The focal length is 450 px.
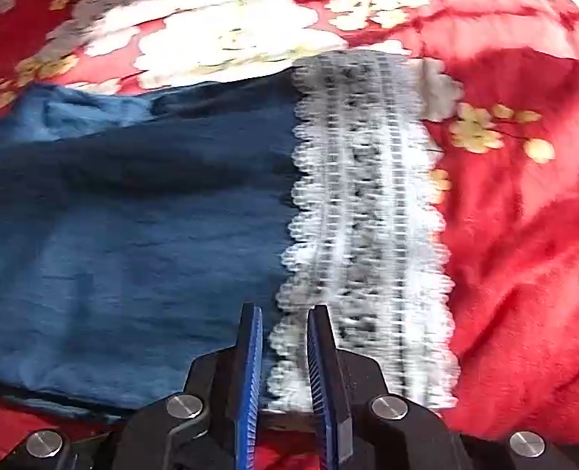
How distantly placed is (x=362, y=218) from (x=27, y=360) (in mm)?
188

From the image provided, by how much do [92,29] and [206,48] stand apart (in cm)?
15.7

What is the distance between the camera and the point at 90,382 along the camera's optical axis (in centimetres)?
19.4

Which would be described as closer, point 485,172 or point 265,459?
point 265,459

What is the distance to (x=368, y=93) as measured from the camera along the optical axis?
0.801 ft

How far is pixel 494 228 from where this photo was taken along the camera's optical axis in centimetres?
20.4

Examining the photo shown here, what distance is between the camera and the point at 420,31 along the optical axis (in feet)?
1.01

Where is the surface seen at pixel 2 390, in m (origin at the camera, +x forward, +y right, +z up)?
(0.204, -0.158, -0.089)

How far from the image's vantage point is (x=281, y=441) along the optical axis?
174 millimetres

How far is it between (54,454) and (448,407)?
0.457 ft

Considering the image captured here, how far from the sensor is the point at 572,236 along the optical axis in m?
0.19

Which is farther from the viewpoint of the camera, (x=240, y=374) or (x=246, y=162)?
(x=246, y=162)

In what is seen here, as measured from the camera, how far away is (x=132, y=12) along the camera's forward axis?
41.0cm

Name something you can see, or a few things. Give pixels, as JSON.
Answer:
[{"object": "lace hem", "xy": [367, 225]}]

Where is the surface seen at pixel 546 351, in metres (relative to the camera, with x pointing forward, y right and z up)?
(0.152, 0.100, -0.047)

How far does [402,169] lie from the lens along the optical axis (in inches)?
8.72

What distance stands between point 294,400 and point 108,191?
0.16 metres

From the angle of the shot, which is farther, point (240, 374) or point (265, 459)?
point (265, 459)
